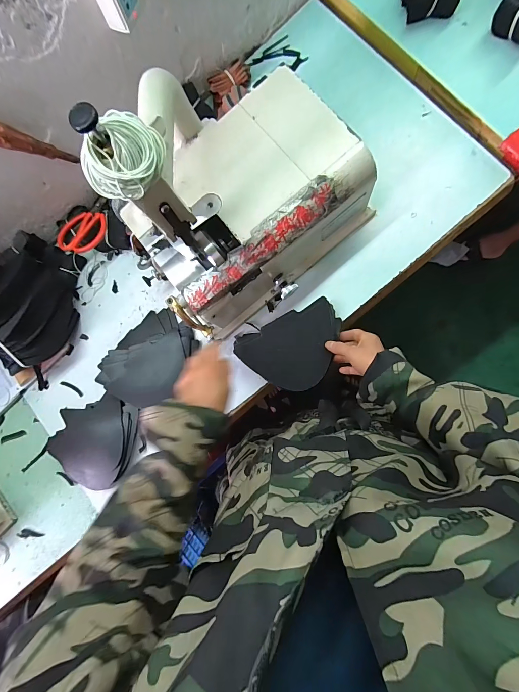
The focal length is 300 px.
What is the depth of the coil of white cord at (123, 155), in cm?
26.9
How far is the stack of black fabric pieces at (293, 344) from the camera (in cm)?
54.9
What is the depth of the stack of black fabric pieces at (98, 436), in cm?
61.1
